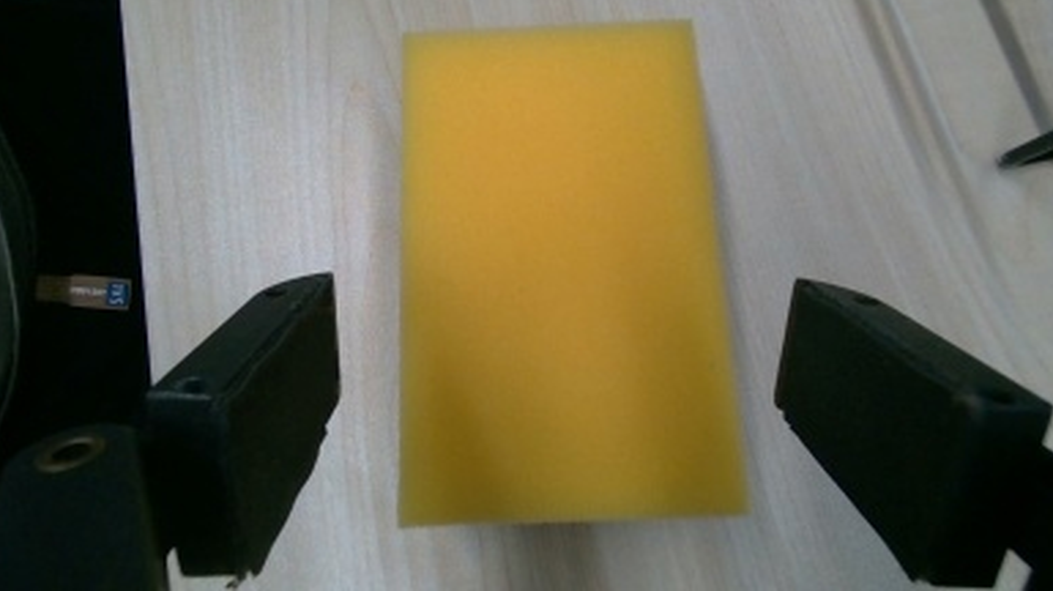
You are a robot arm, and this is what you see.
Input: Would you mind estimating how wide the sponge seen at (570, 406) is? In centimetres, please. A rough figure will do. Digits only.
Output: 7
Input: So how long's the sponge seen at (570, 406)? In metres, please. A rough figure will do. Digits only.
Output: 0.11
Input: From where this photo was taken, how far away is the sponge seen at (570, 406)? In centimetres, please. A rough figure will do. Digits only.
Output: 12
